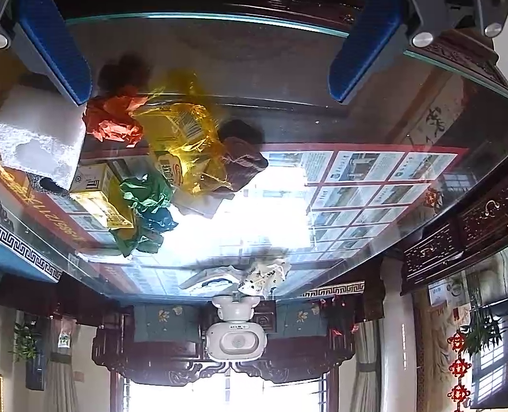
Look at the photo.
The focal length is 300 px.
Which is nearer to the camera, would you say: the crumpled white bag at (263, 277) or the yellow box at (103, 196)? the yellow box
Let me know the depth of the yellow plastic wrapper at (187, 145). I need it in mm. 249 mm
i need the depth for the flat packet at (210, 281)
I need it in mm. 781 mm
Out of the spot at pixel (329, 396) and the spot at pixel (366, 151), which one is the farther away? the spot at pixel (329, 396)
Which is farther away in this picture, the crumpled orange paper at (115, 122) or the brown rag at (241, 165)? the brown rag
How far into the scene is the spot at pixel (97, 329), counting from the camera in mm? 2009 mm
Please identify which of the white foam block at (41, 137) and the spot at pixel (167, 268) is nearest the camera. the white foam block at (41, 137)
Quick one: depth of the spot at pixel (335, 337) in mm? 2361 mm
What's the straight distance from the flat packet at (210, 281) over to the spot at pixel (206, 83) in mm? 634 mm
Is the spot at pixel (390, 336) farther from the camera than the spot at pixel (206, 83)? yes
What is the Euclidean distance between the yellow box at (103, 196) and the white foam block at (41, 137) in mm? 131 mm
